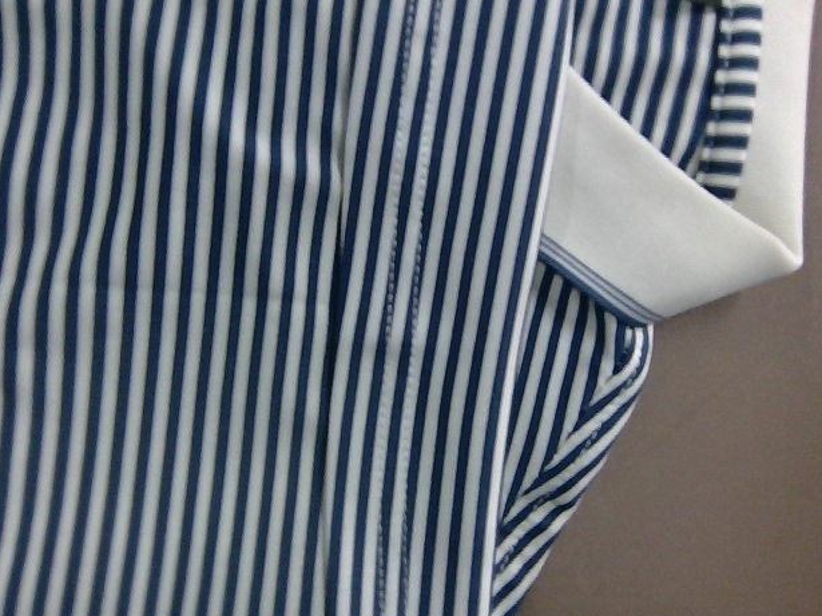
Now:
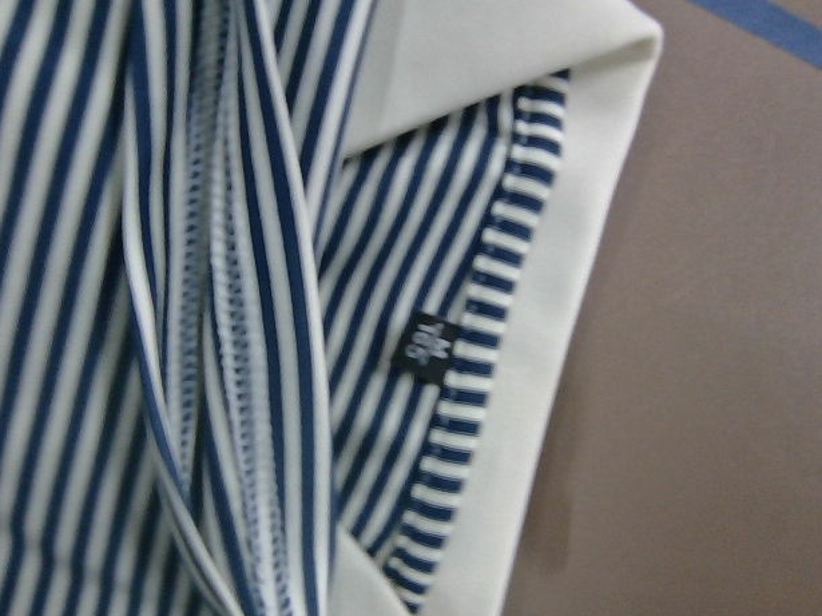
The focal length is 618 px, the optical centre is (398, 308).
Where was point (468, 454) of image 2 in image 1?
[753, 61]
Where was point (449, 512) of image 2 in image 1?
[744, 115]
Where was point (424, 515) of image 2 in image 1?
[721, 121]
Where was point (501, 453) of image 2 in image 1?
[779, 64]
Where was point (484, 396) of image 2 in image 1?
[758, 8]
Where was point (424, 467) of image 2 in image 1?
[714, 79]
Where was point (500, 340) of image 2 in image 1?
out of view
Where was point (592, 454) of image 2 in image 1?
out of view
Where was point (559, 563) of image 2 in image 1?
out of view
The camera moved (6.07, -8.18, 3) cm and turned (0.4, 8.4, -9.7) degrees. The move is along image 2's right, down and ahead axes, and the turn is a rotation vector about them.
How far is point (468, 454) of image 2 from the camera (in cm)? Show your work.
In image 1: (753, 61)
Lens distortion: small
Corrected for the turn = (753, 61) rotated by (-0.4, -8.4, 9.7) degrees = (673, 135)
Shift in y = 135 - 454 = -319 px
Pixels from centre = 135 - 308 = -173 px
Depth = (focal length * move down - pixels from centre * move ahead) / shift = (618 * (-8.18) - (-173) * 3) / (-319) = (-5055.24 - (-519)) / (-319) = -4536.24 / (-319) = 14.2 cm
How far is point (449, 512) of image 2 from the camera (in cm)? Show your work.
In image 1: (744, 115)
Lens distortion: small
Corrected for the turn = (744, 115) rotated by (-0.4, -8.4, 9.7) degrees = (658, 182)
Shift in y = 182 - 512 = -330 px
Pixels from centre = 182 - 308 = -126 px
Depth = (focal length * move down - pixels from centre * move ahead) / shift = (618 * (-8.18) - (-126) * 3) / (-330) = (-5055.24 - (-378)) / (-330) = -4677.24 / (-330) = 14.2 cm
